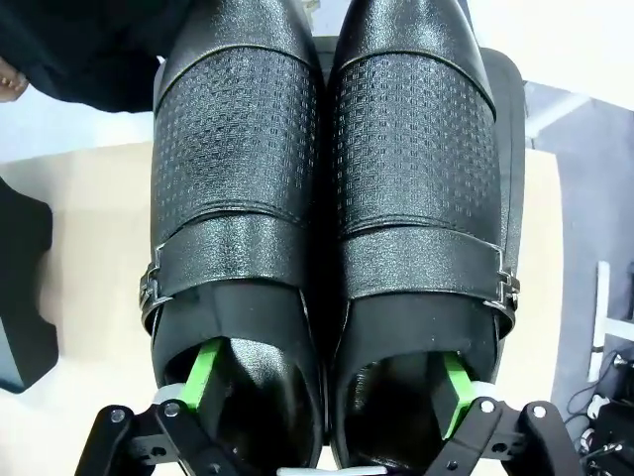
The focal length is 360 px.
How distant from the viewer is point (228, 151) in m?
0.10

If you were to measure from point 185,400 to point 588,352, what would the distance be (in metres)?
1.52

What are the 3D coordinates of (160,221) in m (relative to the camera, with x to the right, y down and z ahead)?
(-0.050, -0.008, 0.106)

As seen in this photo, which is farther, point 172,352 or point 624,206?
point 624,206

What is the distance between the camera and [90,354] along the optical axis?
0.947 ft

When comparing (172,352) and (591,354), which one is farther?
(591,354)

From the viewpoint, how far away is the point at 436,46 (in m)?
0.10

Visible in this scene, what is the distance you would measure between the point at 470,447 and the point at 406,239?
0.06m

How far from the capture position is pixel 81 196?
29.5 centimetres

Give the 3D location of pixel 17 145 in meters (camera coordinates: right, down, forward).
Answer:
(-1.048, -0.350, 0.899)

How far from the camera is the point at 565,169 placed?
3.628 ft

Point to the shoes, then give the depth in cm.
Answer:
(238, 150), 10.2 cm

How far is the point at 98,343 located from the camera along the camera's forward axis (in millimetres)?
289

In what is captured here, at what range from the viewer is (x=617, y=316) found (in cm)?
107.4

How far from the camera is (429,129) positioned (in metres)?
0.10

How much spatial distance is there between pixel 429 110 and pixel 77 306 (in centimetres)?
34.3

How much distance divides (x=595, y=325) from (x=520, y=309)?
4.010 feet

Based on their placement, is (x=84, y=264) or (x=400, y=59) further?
(x=84, y=264)
